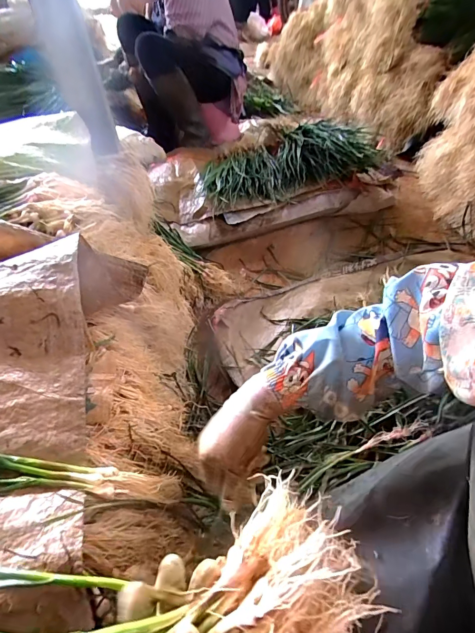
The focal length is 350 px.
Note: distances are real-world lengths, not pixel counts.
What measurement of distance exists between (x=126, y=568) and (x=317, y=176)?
1.154 meters

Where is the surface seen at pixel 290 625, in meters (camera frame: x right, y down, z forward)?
(0.031, 0.180, 0.204)

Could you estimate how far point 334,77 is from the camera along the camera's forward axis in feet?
5.301

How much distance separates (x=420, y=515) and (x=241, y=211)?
99.6cm

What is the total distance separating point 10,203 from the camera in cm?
62.8

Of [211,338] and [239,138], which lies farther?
[239,138]

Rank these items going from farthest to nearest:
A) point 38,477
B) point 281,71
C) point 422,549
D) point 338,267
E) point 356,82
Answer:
point 281,71
point 356,82
point 338,267
point 38,477
point 422,549

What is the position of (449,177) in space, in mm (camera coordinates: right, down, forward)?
(733, -481, 1212)

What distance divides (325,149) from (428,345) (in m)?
1.024

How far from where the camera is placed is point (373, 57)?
1.488 m

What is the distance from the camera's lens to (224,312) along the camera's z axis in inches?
38.14

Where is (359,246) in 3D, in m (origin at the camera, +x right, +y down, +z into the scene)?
(0.404, -0.232, 1.160)

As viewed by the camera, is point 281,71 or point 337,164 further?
point 281,71

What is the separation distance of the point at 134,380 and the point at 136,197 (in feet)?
1.476

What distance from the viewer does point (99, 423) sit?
421mm

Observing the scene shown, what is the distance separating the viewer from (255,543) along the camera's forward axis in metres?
0.231

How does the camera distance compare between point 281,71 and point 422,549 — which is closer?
point 422,549

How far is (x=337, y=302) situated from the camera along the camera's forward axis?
98.3 centimetres

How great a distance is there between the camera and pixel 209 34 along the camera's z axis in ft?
4.138

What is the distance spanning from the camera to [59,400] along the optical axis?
1.366 ft

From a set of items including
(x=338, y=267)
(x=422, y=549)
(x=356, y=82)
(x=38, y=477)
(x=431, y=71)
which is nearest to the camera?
(x=422, y=549)

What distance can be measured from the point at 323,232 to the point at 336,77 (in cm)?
93.5

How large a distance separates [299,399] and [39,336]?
0.340 metres
